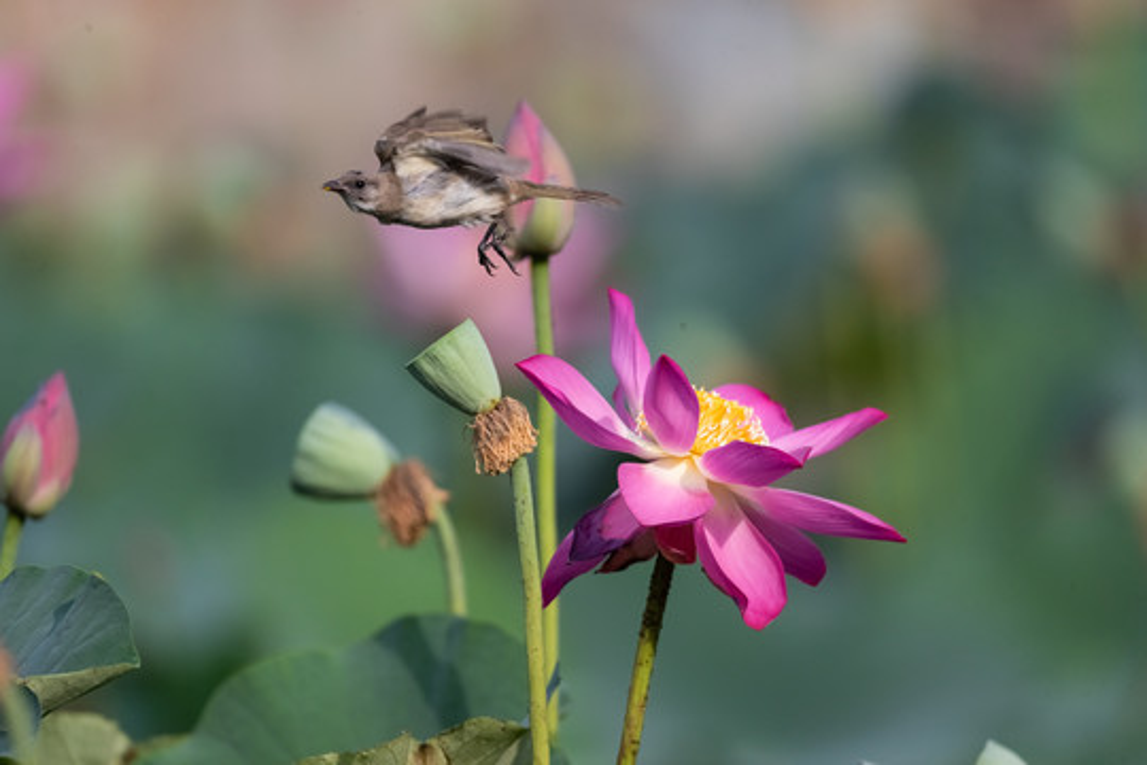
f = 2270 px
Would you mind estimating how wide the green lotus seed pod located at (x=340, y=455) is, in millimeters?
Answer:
64
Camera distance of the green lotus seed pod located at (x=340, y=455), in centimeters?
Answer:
144.7
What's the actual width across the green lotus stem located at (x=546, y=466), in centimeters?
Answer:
1.0
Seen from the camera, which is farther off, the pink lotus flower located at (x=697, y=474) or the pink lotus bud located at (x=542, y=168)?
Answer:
pink lotus bud
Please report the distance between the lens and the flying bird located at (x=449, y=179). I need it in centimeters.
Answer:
125.3
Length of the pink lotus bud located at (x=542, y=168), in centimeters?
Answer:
9.6
